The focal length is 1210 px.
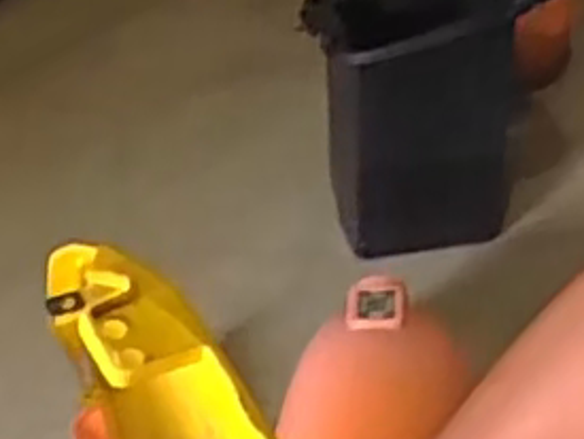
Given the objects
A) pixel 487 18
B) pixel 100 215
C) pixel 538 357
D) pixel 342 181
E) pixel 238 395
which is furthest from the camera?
pixel 100 215

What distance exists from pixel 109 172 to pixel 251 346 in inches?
20.86

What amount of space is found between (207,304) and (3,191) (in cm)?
41.7

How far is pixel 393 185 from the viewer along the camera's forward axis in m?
1.55

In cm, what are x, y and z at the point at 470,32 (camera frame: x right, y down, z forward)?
(20.4, -21.4, 138.5)

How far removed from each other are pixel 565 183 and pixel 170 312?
1235 millimetres

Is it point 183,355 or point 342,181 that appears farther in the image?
point 342,181

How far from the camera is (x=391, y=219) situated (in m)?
1.59

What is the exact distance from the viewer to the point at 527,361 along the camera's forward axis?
40.2 cm

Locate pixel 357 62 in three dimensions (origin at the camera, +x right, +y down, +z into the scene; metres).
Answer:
(0.074, -0.176, 1.363)

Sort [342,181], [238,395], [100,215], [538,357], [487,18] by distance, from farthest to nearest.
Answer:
[100,215]
[342,181]
[487,18]
[238,395]
[538,357]

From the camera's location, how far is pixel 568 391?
1.303ft

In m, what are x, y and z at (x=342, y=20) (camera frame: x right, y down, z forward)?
(0.064, -0.249, 1.517)

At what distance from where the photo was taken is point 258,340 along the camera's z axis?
4.845ft

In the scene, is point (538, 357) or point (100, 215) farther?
point (100, 215)

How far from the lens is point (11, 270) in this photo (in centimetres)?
165.7

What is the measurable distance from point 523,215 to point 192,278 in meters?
0.46

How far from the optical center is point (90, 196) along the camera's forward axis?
1.87 metres

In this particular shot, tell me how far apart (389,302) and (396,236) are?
1.419 ft

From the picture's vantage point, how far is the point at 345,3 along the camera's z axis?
1.53 metres

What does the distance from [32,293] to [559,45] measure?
2.948 feet

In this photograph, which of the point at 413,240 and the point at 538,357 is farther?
the point at 413,240

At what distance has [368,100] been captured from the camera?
1.42 metres
